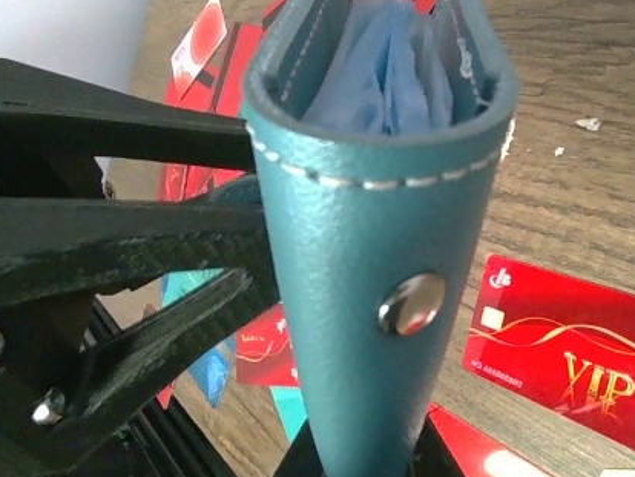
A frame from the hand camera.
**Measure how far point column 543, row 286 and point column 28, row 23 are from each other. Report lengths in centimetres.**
61.6 centimetres.

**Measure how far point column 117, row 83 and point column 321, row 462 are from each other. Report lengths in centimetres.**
71.2 centimetres.

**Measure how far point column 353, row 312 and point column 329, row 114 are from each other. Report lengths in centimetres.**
2.0 centimetres.

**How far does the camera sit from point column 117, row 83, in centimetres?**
71.2 centimetres.

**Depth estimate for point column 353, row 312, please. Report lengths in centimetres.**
5.3 centimetres.

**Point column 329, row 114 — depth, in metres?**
0.059 metres.

